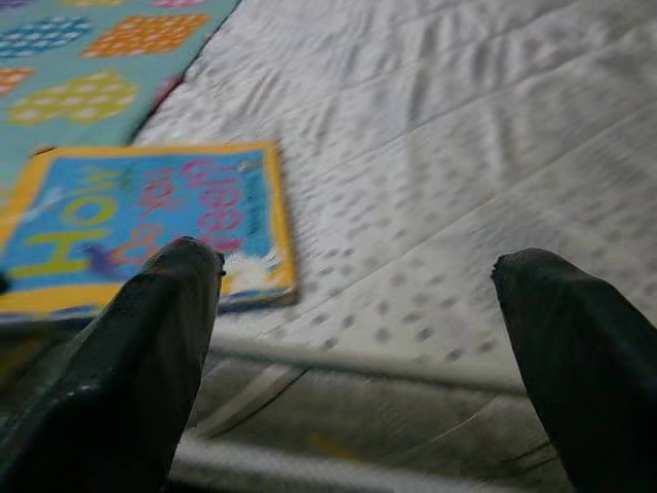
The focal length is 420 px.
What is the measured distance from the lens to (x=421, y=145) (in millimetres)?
337

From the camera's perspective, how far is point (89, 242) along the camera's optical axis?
272mm

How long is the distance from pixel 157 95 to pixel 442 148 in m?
0.294

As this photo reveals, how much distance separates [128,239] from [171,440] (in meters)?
0.229

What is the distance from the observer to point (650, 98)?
0.365 m

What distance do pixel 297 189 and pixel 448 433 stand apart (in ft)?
0.624

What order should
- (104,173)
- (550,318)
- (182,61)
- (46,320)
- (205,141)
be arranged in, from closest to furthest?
(550,318)
(46,320)
(104,173)
(205,141)
(182,61)

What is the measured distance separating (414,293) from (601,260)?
11.4cm

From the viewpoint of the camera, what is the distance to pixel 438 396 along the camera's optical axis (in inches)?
8.09

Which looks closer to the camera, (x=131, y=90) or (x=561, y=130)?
(x=561, y=130)

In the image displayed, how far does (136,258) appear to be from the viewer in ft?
0.859

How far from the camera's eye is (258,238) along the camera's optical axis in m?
0.274

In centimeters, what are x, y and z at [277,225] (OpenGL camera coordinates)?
(-3.4, 1.3, -28.4)

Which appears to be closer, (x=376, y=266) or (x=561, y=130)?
(x=376, y=266)

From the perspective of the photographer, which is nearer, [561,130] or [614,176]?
[614,176]

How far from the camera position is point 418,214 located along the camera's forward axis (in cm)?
28.3

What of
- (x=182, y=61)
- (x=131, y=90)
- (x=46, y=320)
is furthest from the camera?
(x=182, y=61)

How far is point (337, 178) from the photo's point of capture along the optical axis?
31.7 cm

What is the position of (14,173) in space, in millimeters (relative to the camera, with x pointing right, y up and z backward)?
(-255, 58, -338)

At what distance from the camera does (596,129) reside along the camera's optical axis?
33.7cm

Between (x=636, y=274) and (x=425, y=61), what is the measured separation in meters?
0.304

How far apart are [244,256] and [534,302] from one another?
8.07 inches

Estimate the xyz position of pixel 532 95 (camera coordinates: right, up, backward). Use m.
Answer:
(0.187, 0.137, -0.380)
